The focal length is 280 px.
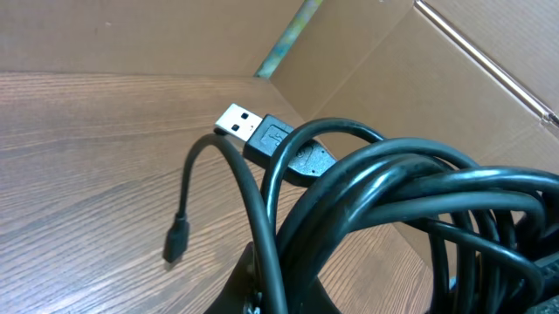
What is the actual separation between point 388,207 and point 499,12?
0.741 m

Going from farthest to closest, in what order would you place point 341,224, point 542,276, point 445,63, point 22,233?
point 445,63, point 22,233, point 542,276, point 341,224

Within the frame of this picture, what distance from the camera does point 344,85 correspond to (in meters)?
0.822

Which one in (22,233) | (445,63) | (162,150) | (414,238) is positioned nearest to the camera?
(22,233)

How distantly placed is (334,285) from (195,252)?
0.281 metres

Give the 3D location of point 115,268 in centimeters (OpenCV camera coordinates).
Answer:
(-21.2, 14.3, 36.2)

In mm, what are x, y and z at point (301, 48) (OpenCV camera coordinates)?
(67, -340, 884)

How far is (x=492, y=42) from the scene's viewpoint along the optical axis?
1.988 feet

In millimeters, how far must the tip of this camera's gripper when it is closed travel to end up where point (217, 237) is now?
405

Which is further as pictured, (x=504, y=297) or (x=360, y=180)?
(x=504, y=297)

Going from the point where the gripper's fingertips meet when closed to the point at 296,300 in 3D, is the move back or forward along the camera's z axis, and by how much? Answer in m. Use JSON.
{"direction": "back", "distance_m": 0.025}

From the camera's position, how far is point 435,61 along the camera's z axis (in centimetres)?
67.4

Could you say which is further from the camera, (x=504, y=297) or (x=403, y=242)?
(x=403, y=242)

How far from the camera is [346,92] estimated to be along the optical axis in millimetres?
822

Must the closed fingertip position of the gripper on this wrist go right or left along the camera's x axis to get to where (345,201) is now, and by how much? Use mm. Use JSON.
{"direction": "right", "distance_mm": 18}

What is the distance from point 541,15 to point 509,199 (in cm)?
71.5

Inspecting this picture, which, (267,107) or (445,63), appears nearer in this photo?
(445,63)

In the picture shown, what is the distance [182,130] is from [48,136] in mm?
220

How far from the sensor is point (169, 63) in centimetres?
65.2

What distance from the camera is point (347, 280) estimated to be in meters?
0.578

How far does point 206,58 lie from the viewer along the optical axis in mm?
716

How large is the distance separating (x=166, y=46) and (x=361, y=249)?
63.3 centimetres

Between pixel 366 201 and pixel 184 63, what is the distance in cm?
70.0

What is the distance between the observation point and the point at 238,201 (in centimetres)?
54.9

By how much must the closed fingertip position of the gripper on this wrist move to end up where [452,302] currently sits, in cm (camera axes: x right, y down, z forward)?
(6.6, 2.1, 1.0)

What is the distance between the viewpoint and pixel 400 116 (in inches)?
29.37

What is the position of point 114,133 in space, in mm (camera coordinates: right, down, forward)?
(-287, -41, 489)
